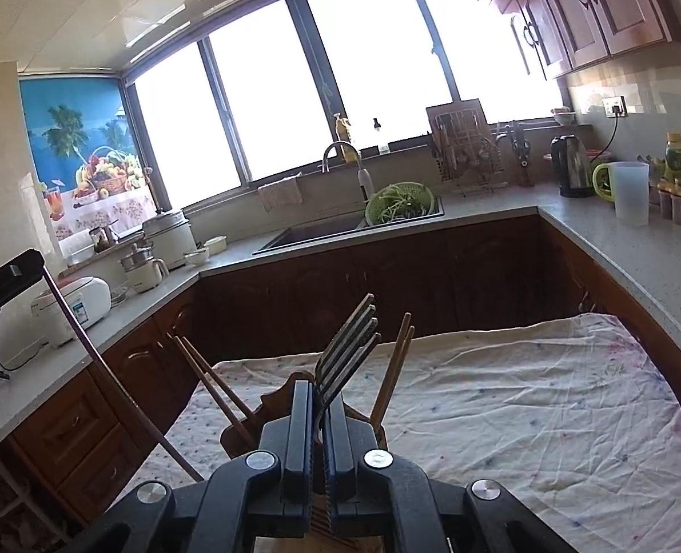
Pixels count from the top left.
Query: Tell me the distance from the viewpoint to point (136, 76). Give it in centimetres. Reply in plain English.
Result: Along the camera's viewing axis, point (136, 76) is 189.1 cm out.
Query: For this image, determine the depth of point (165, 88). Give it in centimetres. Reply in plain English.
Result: Measured from the camera, point (165, 88) is 194.6 cm away.
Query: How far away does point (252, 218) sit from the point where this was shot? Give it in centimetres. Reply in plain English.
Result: The distance between the lens and point (252, 218) is 195.7 cm.
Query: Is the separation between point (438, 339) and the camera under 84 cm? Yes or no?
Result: Yes
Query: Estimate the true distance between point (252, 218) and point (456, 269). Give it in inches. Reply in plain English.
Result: The estimated distance from point (456, 269) to point (252, 218) is 47.5 in.
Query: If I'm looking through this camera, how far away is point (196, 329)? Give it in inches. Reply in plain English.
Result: The depth of point (196, 329) is 56.5 in.
